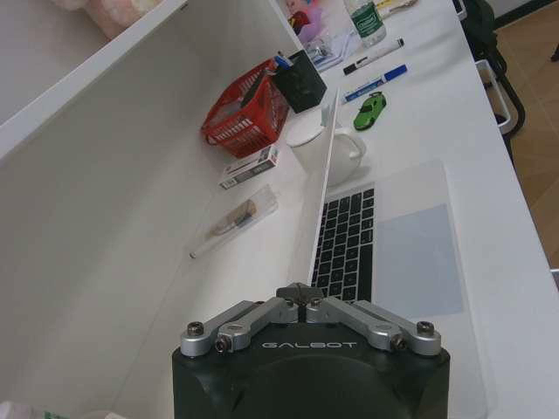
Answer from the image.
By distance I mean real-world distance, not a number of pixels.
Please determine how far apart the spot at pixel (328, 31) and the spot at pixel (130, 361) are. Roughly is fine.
109 centimetres
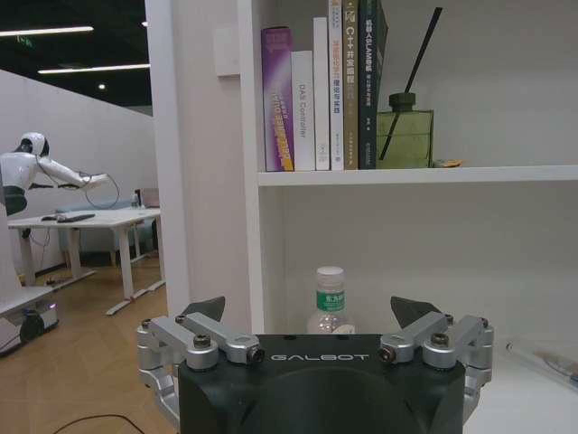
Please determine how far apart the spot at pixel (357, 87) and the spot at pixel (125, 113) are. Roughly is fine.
554 centimetres
